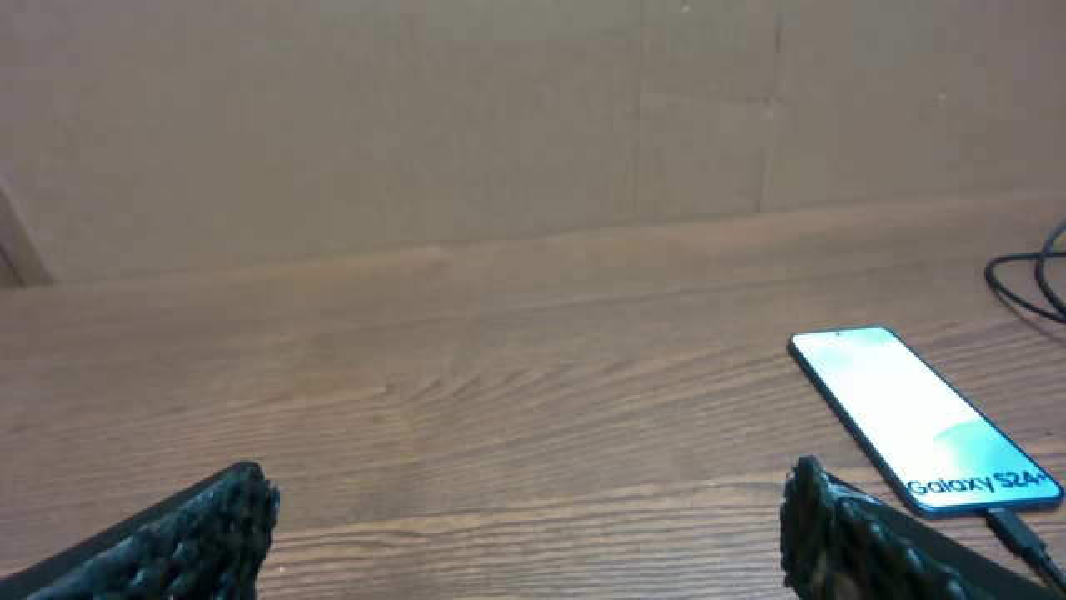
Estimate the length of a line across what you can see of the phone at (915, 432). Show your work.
Physical size: about 15.4 cm
Endpoints: (806, 333), (996, 506)
Apparent size = sqrt((996 - 806)^2 + (506 - 333)^2) = 257 px
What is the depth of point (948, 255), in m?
0.507
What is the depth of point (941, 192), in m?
0.642
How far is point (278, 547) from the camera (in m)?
0.286
